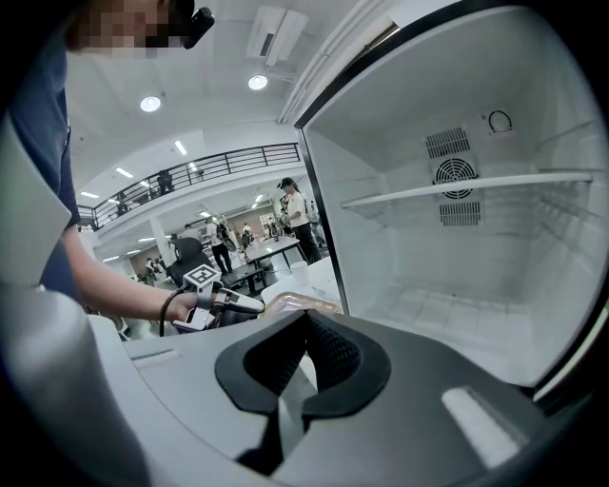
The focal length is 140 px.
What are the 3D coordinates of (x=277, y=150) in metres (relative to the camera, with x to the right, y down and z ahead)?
(-0.973, -3.022, 4.284)

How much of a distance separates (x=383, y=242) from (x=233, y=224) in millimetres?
5739

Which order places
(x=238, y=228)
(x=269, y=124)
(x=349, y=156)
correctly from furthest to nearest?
(x=238, y=228)
(x=269, y=124)
(x=349, y=156)

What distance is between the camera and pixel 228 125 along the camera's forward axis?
3514mm

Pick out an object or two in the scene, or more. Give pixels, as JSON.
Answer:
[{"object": "container", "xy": [299, 305]}]

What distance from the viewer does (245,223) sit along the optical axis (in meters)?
5.31

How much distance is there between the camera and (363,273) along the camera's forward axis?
0.30m

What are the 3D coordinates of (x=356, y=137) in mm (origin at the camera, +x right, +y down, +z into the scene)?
(102, -215, 251)

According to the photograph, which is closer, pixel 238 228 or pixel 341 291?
pixel 341 291

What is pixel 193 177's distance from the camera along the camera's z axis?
3.43 m

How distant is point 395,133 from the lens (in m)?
0.25

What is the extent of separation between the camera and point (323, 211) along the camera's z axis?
0.845 ft

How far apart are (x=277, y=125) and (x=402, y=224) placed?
222.39 inches

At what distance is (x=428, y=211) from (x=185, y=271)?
1222mm

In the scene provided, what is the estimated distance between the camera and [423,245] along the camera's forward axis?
11.76 inches

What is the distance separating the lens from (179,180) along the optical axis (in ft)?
10.72

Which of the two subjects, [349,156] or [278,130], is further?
[278,130]

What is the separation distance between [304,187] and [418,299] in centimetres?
514.6
